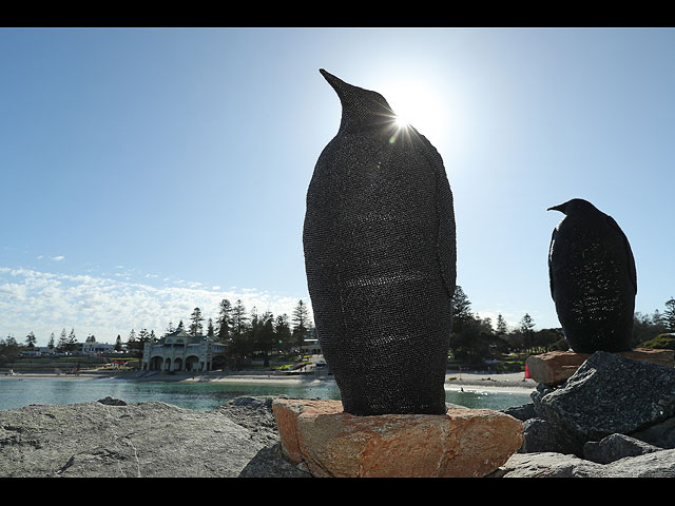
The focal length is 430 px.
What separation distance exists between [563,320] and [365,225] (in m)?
7.18

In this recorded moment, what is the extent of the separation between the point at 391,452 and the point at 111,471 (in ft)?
7.82

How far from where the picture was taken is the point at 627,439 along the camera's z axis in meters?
4.48

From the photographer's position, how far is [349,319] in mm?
3709

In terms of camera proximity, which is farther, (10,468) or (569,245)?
(569,245)

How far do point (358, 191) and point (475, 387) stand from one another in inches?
1451

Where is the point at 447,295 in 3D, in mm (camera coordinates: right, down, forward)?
(998, 387, 3930)

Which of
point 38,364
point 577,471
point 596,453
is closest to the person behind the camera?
point 577,471

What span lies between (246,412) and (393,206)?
4323 millimetres

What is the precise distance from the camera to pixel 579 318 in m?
8.75

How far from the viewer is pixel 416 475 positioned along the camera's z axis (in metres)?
3.07

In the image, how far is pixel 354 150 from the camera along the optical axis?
391 cm

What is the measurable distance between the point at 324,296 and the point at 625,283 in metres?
7.50

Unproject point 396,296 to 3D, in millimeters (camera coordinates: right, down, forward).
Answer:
(490, 366, 3631)

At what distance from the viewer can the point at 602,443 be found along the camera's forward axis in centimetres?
473

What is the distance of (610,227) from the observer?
28.4 feet

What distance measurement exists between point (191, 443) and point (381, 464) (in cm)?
230

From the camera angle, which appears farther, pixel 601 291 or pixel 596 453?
pixel 601 291

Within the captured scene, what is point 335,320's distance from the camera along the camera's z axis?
3.79 metres

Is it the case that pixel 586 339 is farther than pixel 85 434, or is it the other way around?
pixel 586 339

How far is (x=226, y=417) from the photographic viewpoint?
5699mm

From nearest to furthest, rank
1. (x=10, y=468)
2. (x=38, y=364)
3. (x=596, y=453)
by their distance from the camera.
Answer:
(x=10, y=468), (x=596, y=453), (x=38, y=364)

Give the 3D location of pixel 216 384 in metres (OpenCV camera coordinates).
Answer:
(-13.25, 14.41, 47.62)
